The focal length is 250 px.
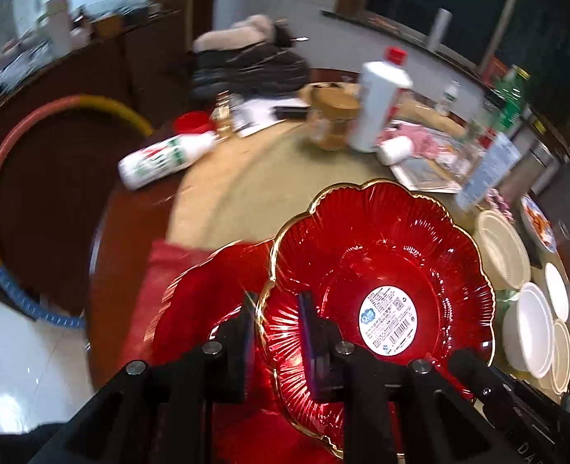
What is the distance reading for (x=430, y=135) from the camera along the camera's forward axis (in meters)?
0.438

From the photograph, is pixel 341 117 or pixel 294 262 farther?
pixel 341 117

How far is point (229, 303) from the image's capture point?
0.205 metres

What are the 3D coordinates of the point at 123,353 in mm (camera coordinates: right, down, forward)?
(-162, 123, 197)

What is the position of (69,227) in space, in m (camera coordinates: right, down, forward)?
(-0.852, -0.020, 0.738)

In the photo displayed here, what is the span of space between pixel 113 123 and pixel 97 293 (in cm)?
89.1

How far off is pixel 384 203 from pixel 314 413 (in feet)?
0.435

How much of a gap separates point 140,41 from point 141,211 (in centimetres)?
103.4

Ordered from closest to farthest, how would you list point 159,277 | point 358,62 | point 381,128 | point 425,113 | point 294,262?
point 294,262
point 159,277
point 381,128
point 425,113
point 358,62

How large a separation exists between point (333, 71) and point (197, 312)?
796 mm

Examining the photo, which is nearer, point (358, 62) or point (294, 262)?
point (294, 262)

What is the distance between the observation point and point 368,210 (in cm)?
15.6

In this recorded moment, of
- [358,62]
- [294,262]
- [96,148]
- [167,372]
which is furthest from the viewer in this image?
[358,62]

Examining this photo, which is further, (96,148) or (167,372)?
(96,148)

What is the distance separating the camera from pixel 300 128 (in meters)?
0.447

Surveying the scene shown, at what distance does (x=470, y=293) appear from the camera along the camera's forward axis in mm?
144

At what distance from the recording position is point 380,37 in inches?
41.83

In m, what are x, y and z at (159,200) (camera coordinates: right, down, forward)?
(-0.175, -0.045, 0.320)

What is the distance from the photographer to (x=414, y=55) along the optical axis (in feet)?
3.487

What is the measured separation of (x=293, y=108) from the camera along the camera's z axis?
1.504ft

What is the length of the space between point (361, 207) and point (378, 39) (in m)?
1.514

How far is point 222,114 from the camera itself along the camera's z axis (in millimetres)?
376

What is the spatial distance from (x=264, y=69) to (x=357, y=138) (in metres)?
0.228
